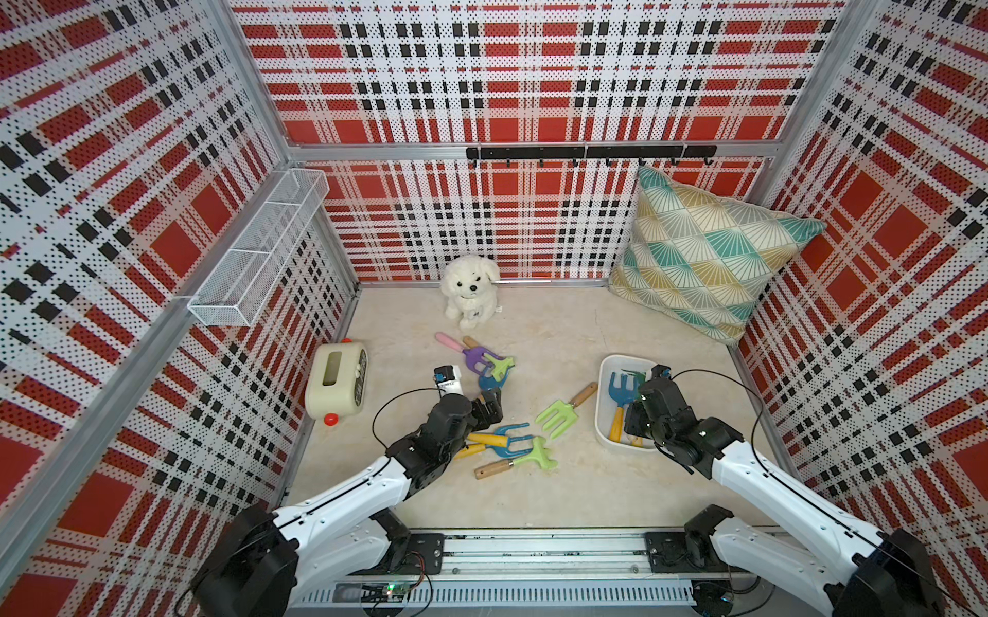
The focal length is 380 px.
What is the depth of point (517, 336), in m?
1.11
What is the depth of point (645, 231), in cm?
100.3
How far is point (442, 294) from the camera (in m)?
1.03
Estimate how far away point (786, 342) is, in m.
0.94
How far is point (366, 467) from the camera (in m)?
0.56
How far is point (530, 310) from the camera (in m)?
1.16
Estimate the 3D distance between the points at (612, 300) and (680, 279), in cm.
25.6
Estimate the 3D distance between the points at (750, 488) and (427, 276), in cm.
106.0
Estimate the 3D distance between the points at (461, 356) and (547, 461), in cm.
37.0
